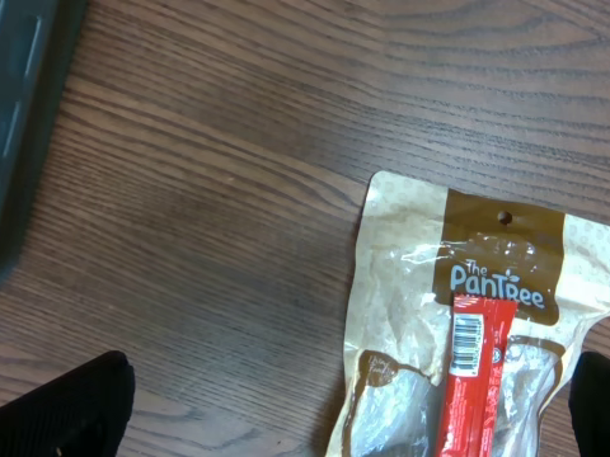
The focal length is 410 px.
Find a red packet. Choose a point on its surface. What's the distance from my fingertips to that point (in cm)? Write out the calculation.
Where the fingertips would meet: at (341, 375), depth ~ 9.5 cm
Red packet: at (481, 315), depth ~ 21.3 cm
Forward = object depth - fingertip depth = 21.3 - 9.5 = 11.8 cm
Right of the fingertips ~ 7.1 cm
Down from the fingertips ~ 1.1 cm
Total distance = sqrt(forward**2 + right**2 + down**2) = sqrt(11.8**2 + 7.1**2 + 1.1**2) = 13.8 cm
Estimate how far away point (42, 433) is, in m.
0.067
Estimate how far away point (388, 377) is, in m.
0.233
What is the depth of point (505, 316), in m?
0.215
